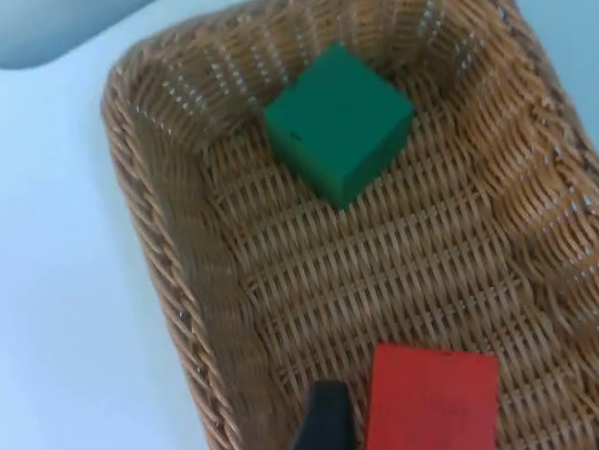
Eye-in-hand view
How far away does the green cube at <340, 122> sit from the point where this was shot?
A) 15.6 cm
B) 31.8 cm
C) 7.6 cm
B
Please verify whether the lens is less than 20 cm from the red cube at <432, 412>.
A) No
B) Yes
A
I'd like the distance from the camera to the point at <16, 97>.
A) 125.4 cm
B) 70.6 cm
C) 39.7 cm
C
